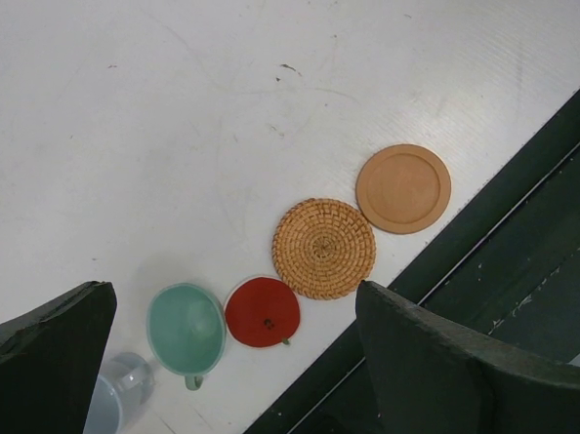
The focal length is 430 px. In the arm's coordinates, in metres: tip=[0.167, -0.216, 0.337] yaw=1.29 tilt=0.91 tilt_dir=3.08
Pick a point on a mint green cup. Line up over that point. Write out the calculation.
Mint green cup: at (186, 317)
Where the gripper would land: (314, 258)
Error right in the image ≈ -0.144 m
Error up in the image ≈ -0.070 m
Image right, in the arm's axes = (cos(yaw), sin(yaw)) = (cos(1.29), sin(1.29)) = (0.277, 0.961)
Image up, in the arm's axes = (-sin(yaw), cos(yaw)) = (-0.961, 0.277)
Move = error right × image right + error up × image up = -0.144 × (0.277, 0.961) + (-0.070) × (-0.961, 0.277) = (0.027, -0.158) m
Target = tip + move = (0.167, -0.216) + (0.027, -0.158) = (0.194, -0.374) m
Distance to move = √(0.027² + (-0.158)²) = 0.160 m
Lined up before the move (within 0.02 m)? 0.160 ≥ 0.02, so no
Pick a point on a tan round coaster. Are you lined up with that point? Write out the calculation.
Tan round coaster: at (323, 238)
Where the gripper would land: (314, 258)
Error right in the image ≈ 0.010 m
Error up in the image ≈ 0.020 m
Image right, in the arm's axes = (cos(yaw), sin(yaw)) = (cos(1.29), sin(1.29)) = (0.277, 0.961)
Image up, in the arm's axes = (-sin(yaw), cos(yaw)) = (-0.961, 0.277)
Move = error right × image right + error up × image up = 0.010 × (0.277, 0.961) + 0.020 × (-0.961, 0.277) = (-0.016, 0.015) m
Target = tip + move = (0.167, -0.216) + (-0.016, 0.015) = (0.151, -0.201) m
Distance to move = √((-0.016)² + 0.015²) = 0.022 m
Lined up (within 0.02 m)? 0.022 ≥ 0.02, so no
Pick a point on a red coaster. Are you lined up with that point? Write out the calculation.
Red coaster: at (263, 304)
Where the gripper would land: (314, 258)
Error right in the image ≈ -0.057 m
Error up in the image ≈ -0.053 m
Image right, in the arm's axes = (cos(yaw), sin(yaw)) = (cos(1.29), sin(1.29)) = (0.277, 0.961)
Image up, in the arm's axes = (-sin(yaw), cos(yaw)) = (-0.961, 0.277)
Move = error right × image right + error up × image up = -0.057 × (0.277, 0.961) + (-0.053) × (-0.961, 0.277) = (0.035, -0.069) m
Target = tip + move = (0.167, -0.216) + (0.035, -0.069) = (0.202, -0.285) m
Distance to move = √(0.035² + (-0.069)²) = 0.077 m
Lined up (within 0.02 m)? 0.077 ≥ 0.02, so no
